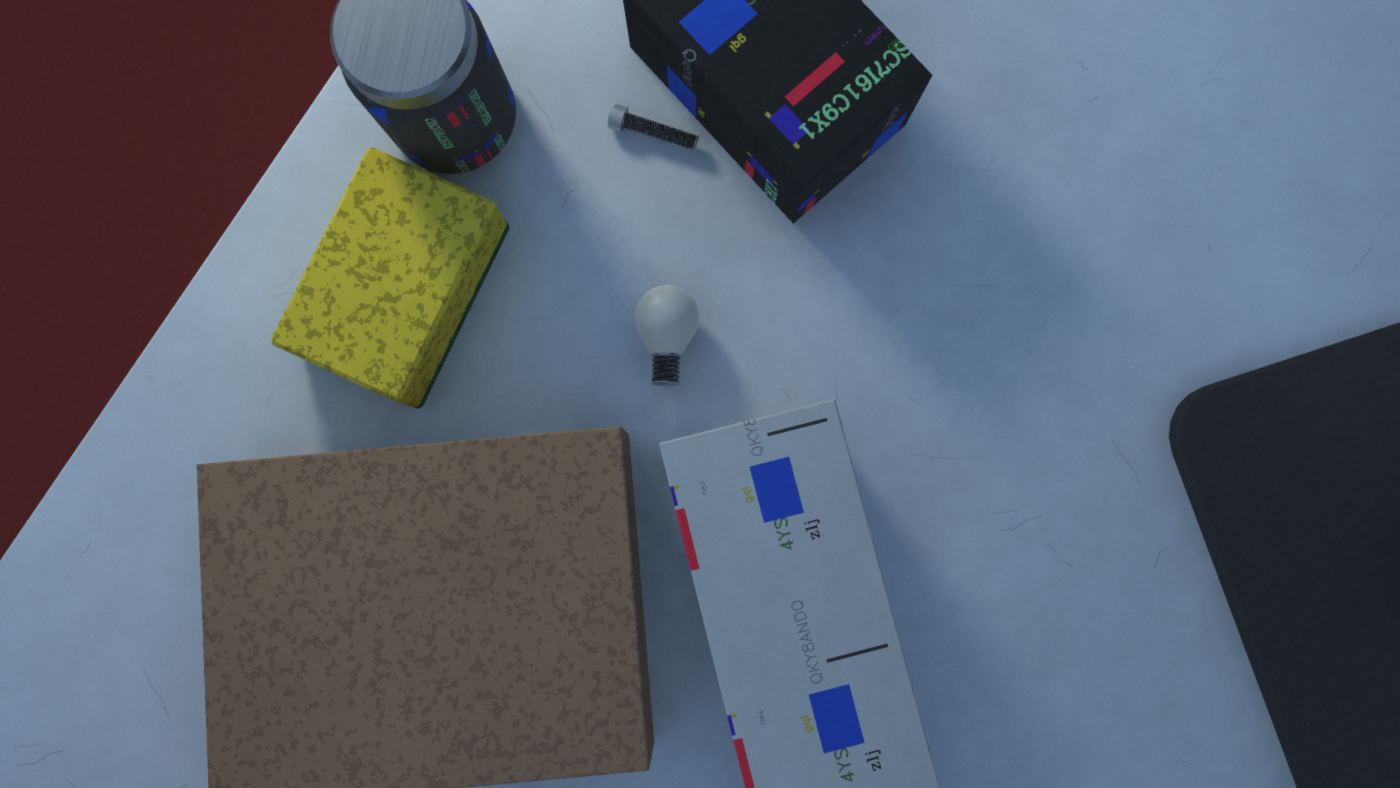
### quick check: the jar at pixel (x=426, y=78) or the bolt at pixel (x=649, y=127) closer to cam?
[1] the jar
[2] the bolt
[1]

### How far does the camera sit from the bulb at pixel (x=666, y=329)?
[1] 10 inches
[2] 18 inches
[2]

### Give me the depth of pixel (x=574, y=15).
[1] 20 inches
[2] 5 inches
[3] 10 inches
[1]

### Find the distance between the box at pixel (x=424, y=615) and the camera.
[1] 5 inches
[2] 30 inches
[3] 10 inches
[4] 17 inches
[4]

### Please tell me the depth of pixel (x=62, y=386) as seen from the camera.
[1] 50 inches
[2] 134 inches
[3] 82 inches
[1]

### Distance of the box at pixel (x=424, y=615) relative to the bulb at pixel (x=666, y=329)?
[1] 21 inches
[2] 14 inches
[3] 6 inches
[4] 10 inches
[3]

